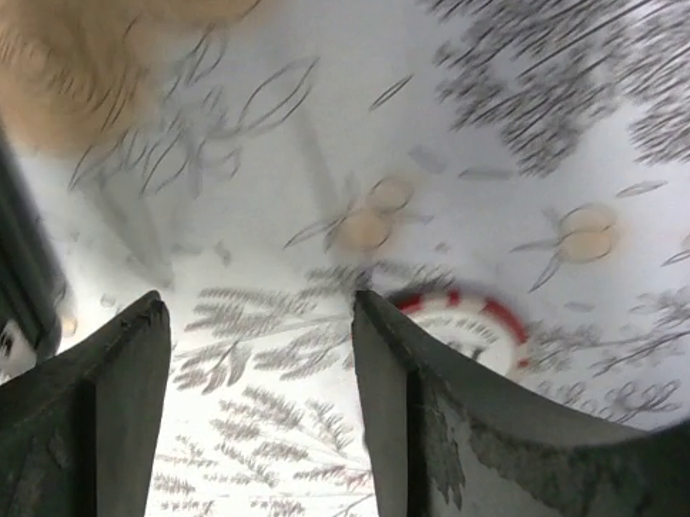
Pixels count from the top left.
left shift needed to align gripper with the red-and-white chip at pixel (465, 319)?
No
